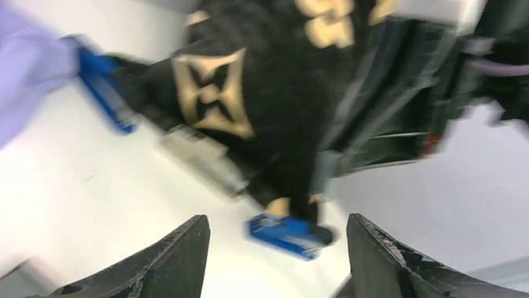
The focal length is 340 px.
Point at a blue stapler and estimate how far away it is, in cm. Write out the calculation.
Pixel: (97, 65)
Endpoints: (74, 35), (135, 122)
Size in the image = √((135 - 74)² + (122 - 35)²) = 106 px
Real size ≈ 14.0 cm
Distance = focal length × real size / size in the image = 340 × 14.0 / 106 = 44.9 cm
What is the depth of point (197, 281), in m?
0.127
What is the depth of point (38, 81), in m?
0.393
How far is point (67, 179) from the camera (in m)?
0.380
